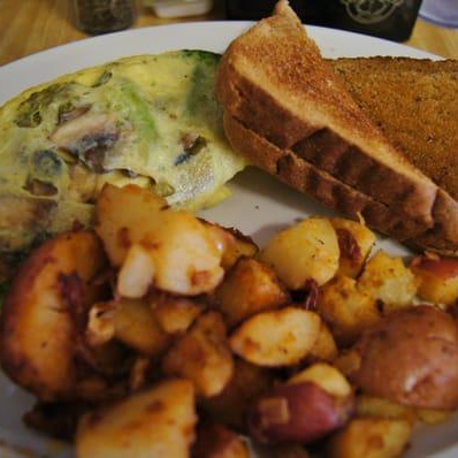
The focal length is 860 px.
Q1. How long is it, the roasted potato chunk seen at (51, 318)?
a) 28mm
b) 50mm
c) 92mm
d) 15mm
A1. b

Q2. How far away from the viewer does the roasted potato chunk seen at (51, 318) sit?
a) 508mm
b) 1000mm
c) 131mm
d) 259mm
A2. d

